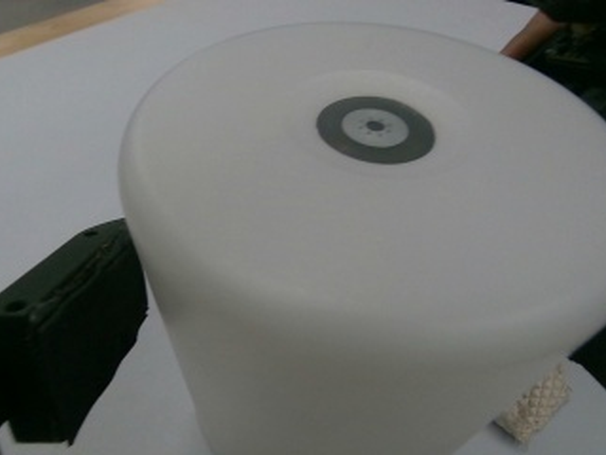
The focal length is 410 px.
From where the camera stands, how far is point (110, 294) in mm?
75

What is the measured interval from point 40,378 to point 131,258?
0.97 inches

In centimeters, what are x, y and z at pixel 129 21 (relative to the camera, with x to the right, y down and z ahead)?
(-16.0, -18.9, 37.2)

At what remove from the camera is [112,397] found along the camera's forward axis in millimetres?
154

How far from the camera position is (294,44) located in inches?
3.17

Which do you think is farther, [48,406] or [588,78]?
[588,78]

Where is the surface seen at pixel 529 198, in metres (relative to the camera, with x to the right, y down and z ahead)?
(0.031, -0.004, 0.057)

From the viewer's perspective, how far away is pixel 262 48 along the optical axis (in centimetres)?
7.9

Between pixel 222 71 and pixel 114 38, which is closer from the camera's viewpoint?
pixel 222 71

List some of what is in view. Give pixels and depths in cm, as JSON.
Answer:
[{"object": "cylinder", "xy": [385, 247], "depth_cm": 5.1}]

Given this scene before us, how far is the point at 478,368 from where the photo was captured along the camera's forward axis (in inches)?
1.86

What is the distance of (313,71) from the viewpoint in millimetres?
75

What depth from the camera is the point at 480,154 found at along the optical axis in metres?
0.06

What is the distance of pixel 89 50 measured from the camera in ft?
1.10

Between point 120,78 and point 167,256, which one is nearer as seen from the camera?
point 167,256

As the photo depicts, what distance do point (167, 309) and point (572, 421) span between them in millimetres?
167

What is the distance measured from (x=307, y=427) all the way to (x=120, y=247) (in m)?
0.05

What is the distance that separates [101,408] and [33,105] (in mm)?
228
